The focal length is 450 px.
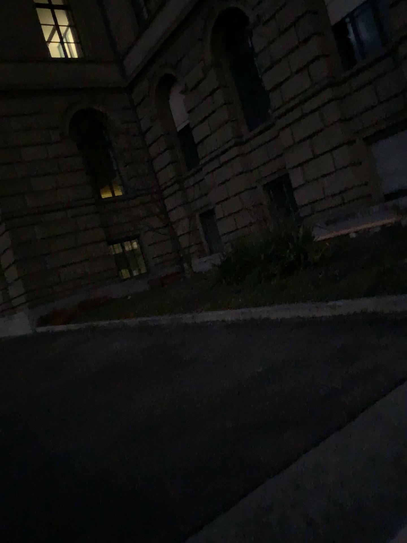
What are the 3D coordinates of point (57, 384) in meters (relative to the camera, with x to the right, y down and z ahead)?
(-1.55, 1.26, 4.79)

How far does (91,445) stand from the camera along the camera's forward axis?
8.86 feet

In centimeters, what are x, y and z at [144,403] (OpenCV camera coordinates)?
(-42, 100, 326)

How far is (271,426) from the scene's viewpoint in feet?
7.29

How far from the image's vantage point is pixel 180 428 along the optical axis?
8.38ft

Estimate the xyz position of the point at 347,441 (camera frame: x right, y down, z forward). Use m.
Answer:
(0.60, 0.73, 1.86)

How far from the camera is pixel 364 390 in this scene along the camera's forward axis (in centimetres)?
231

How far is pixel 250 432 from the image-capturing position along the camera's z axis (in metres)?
2.22

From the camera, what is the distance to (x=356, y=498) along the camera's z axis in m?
1.48

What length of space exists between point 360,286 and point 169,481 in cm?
307

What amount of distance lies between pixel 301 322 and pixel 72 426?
234 cm

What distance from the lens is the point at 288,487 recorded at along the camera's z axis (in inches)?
65.1

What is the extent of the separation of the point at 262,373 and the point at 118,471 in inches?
49.8

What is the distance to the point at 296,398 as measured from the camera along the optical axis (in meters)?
2.49

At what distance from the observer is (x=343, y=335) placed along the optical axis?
11.5 ft
